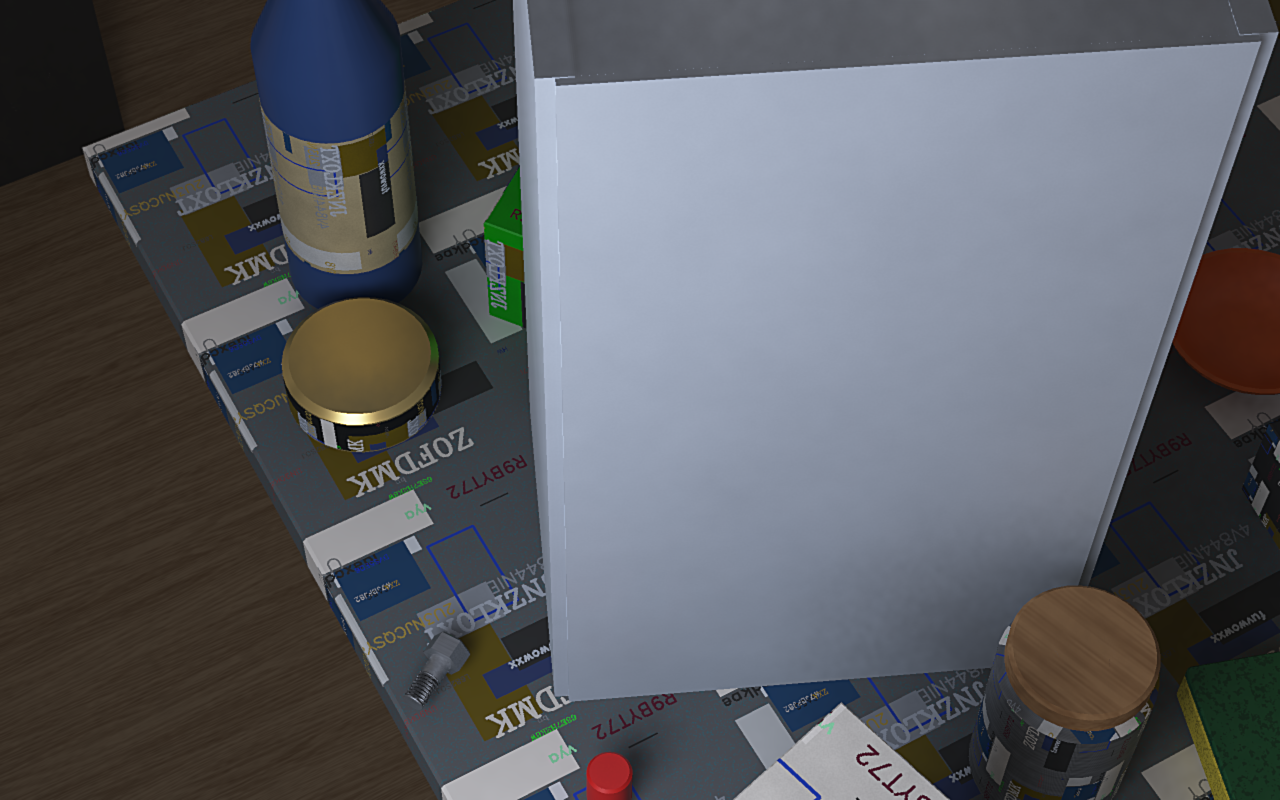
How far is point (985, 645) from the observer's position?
1.193 m

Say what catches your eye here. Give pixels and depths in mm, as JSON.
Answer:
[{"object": "can", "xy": [362, 374], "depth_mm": 1269}, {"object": "cylinder", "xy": [609, 777], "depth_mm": 1143}]

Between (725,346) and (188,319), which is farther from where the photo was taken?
(188,319)

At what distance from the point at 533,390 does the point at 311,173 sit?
0.173 m

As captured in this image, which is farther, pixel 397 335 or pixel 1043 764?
pixel 397 335

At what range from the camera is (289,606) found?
208.3 cm

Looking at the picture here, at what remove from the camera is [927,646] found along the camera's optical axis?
1.187 m

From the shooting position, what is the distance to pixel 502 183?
4.563 ft

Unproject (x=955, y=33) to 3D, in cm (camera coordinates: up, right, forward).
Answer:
(12.9, 11.1, 83.3)

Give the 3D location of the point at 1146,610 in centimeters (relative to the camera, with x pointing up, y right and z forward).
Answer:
(-11.0, 26.5, 123.4)

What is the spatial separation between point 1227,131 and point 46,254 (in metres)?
1.636

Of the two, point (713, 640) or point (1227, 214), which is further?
point (1227, 214)

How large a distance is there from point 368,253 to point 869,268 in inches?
17.34

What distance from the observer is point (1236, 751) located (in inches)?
45.61

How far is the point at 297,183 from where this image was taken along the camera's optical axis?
1.244 m

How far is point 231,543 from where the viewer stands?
6.951ft

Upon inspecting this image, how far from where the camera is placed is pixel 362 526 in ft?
4.121

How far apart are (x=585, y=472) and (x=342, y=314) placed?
0.313 meters
